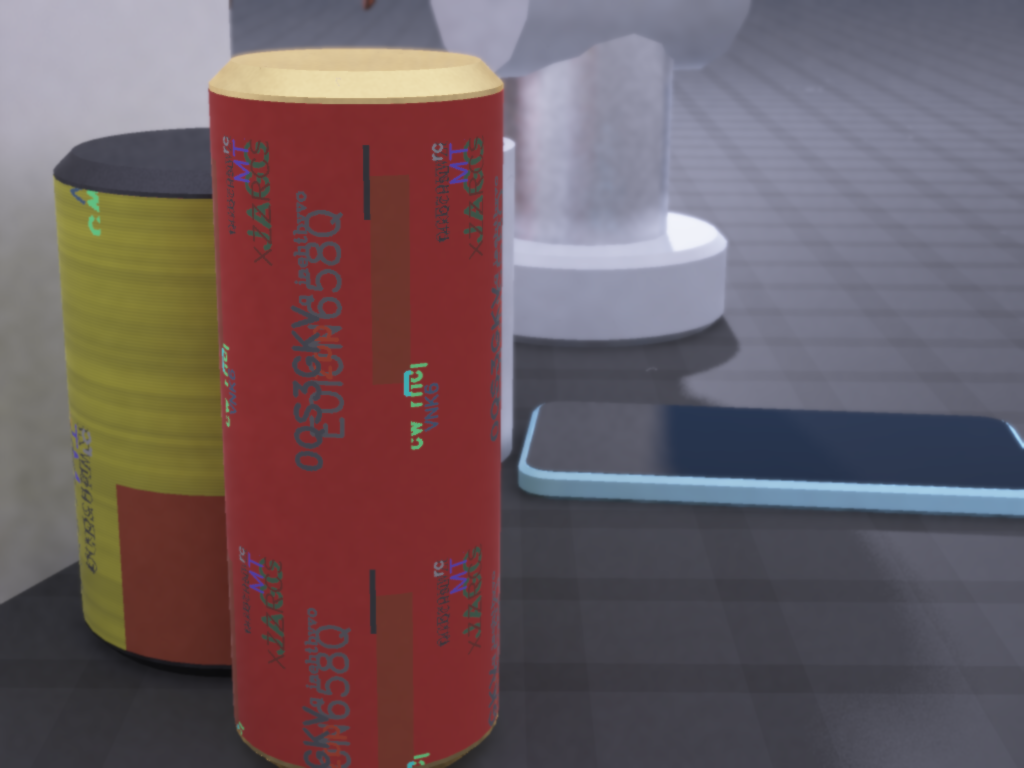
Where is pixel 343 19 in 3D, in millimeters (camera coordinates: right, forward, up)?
(-238, 2333, 515)

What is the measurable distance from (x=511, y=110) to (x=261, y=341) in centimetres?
36.3

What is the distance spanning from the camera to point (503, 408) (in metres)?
0.492

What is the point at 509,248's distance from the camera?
0.482m

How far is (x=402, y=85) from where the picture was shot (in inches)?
10.89

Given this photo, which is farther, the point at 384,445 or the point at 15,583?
the point at 15,583

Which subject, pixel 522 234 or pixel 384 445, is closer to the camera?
pixel 384 445

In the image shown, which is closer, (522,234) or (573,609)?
(573,609)

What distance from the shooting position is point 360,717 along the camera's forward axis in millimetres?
305

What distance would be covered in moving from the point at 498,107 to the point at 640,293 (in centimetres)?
32.9

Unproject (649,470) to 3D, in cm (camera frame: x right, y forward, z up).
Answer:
(3.9, 46.5, -2.4)

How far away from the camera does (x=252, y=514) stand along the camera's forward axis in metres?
0.302

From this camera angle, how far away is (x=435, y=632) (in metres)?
0.305

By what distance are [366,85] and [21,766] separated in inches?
5.88

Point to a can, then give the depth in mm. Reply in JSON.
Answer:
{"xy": [360, 400], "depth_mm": 288}

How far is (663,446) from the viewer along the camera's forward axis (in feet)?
1.592

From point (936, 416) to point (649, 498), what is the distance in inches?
4.40

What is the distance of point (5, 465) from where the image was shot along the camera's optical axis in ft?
1.274
